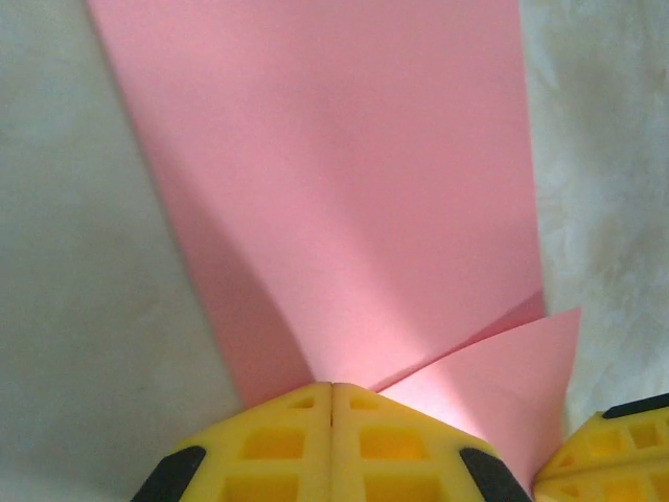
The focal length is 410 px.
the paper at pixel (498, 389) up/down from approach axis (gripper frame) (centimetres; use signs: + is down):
2.2
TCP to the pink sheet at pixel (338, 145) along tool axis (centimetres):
2.6
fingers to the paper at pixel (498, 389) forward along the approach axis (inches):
1.1
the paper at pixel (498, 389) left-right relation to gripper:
right
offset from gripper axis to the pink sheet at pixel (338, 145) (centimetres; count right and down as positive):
[0.1, -5.3]
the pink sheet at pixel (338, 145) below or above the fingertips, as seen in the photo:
above
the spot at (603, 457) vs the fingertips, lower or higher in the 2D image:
lower
